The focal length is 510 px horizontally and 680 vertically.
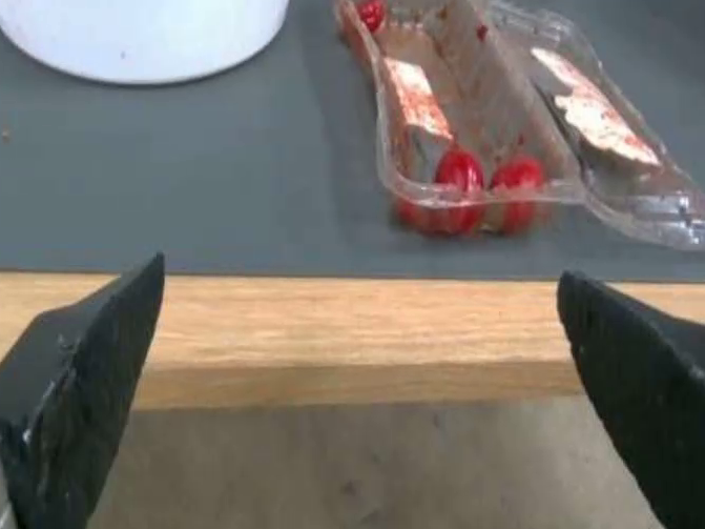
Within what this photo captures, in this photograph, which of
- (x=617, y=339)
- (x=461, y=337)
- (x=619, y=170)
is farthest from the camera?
(x=619, y=170)

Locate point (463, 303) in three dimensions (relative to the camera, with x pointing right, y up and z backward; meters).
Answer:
(0.048, -0.013, -0.228)

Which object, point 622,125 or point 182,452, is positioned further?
point 182,452

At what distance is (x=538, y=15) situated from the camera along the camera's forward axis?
0.41 meters

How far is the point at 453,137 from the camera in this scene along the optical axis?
0.937 feet

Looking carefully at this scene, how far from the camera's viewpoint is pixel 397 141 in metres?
0.26

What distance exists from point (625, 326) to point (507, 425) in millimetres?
1060

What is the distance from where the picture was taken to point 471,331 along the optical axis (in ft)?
0.72

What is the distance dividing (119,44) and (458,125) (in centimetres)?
18.6

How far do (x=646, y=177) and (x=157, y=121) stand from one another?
0.26m

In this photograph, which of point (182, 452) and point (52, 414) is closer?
point (52, 414)

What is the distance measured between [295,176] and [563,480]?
971 millimetres

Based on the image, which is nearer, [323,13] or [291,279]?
[291,279]

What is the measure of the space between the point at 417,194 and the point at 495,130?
0.329ft

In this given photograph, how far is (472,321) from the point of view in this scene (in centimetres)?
22.3

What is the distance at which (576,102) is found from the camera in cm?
31.3

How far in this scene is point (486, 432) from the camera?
1.07 meters

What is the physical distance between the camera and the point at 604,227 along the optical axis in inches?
10.74

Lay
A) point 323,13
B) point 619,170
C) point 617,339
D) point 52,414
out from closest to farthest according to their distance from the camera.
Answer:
point 52,414 < point 617,339 < point 619,170 < point 323,13

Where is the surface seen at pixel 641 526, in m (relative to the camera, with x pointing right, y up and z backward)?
(0.560, -0.382, -1.014)

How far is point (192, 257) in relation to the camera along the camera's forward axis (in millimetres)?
214

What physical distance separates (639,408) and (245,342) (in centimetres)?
13.6

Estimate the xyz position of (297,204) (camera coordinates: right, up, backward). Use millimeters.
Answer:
(-27, 21, -245)
